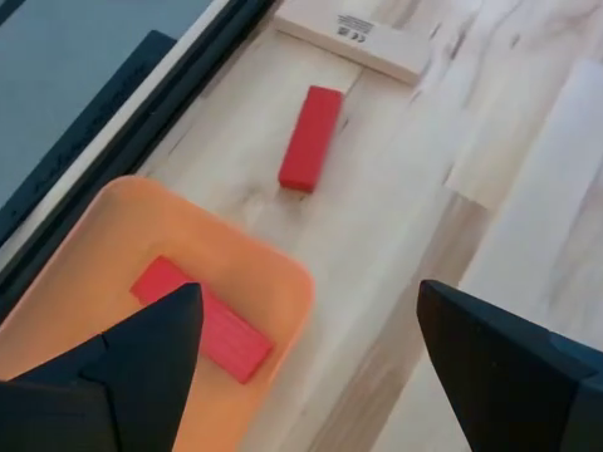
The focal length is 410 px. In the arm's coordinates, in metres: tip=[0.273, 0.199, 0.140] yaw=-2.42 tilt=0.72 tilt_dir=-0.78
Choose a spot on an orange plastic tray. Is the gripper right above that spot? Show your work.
Orange plastic tray: pixel (104, 226)
Spot straight below the gripper: (304, 350)
Offset right in the picture ~ -0.110 m
Offset up in the picture ~ 0.062 m
Picture right, in the arm's axes = (cos(yaw), sin(yaw)) = (cos(-2.42), sin(-2.42)) = (-0.751, -0.661)
Picture up, in the arm's axes = (-sin(yaw), cos(yaw)) = (0.661, -0.751)
Move = offset right * picture right + offset up * picture up = -0.110 * (-0.751, -0.661) + 0.062 * (0.661, -0.751) = (0.124, 0.026) m
New position = tip + move = (0.273, 0.199) + (0.124, 0.026) = (0.397, 0.225) m
Distance to move = sqrt(0.124**2 + 0.026**2) = 0.127 m
Lined up (within 0.02 m)? 0.127 >= 0.02, so no
